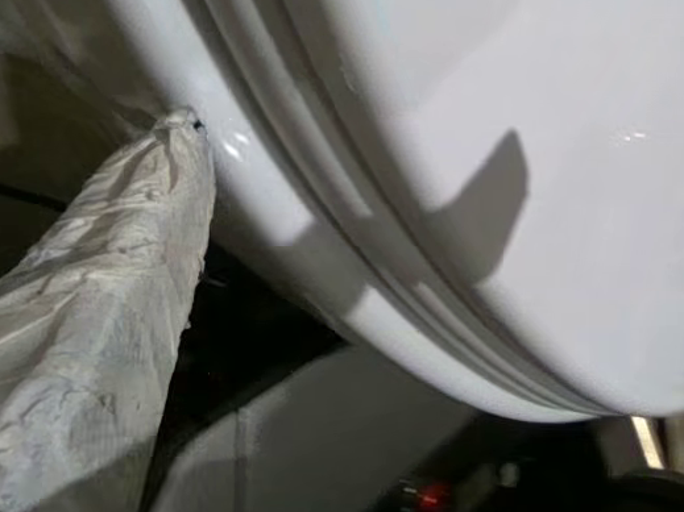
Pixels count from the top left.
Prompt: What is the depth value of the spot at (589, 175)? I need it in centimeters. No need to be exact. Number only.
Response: 18

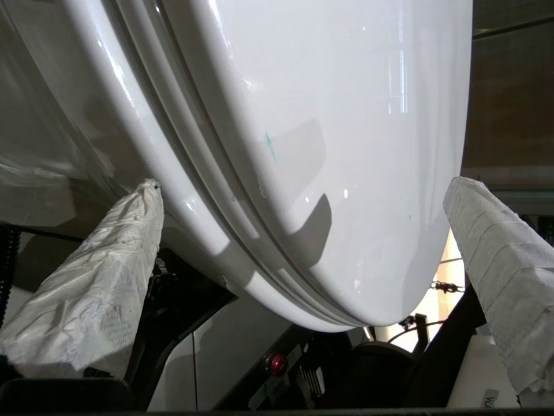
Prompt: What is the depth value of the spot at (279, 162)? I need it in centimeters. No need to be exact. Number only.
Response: 13

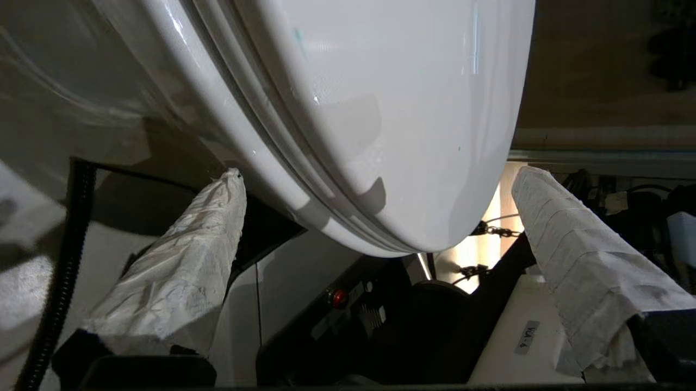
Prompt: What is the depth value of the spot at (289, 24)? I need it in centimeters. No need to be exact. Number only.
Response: 11

